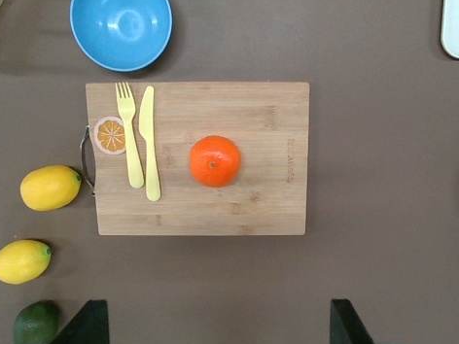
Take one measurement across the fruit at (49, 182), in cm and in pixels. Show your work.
Real span ≈ 6.1 cm
Edges: (46, 167), (56, 208)
Span in pixels = √((56 - 46)² + (208 - 167)²) = 42 px
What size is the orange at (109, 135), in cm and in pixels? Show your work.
Real span ≈ 5.5 cm
Edges: (109, 117), (109, 154)
Span in pixels = 154 - 117 = 37 px
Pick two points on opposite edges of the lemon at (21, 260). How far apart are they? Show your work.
Real span ≈ 6.5 cm
Edges: (21, 239), (21, 283)
Span in pixels = 283 - 239 = 44 px
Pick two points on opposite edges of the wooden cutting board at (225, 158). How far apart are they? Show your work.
Real span ≈ 32.2 cm
Edges: (94, 158), (306, 158)
Span in pixels = 306 - 94 = 212 px
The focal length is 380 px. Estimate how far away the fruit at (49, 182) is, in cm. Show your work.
Distance from the camera = focal length × real span / span in pixels = 380 × 6.1 / 42 = 55.2 cm
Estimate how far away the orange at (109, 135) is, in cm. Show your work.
Distance from the camera = focal length × real span / span in pixels = 380 × 5.5 / 37 = 56.5 cm
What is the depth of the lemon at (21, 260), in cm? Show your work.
Distance from the camera = focal length × real span / span in pixels = 380 × 6.5 / 44 = 56.1 cm
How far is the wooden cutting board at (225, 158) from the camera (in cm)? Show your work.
Distance from the camera = focal length × real span / span in pixels = 380 × 32.2 / 212 = 57.7 cm
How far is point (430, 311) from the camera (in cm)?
63.8
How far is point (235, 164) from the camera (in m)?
0.529
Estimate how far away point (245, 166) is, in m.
0.575
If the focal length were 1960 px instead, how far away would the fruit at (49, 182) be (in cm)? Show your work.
Distance from the camera = focal length × real span / span in pixels = 1960 × 6.1 / 42 = 284.7 cm
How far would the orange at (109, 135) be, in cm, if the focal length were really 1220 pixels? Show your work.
Distance from the camera = focal length × real span / span in pixels = 1220 × 5.5 / 37 = 181.4 cm
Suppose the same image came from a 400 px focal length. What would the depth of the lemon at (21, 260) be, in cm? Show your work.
Distance from the camera = focal length × real span / span in pixels = 400 × 6.5 / 44 = 59.1 cm
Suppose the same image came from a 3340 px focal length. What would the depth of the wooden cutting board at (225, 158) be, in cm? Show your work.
Distance from the camera = focal length × real span / span in pixels = 3340 × 32.2 / 212 = 507.3 cm
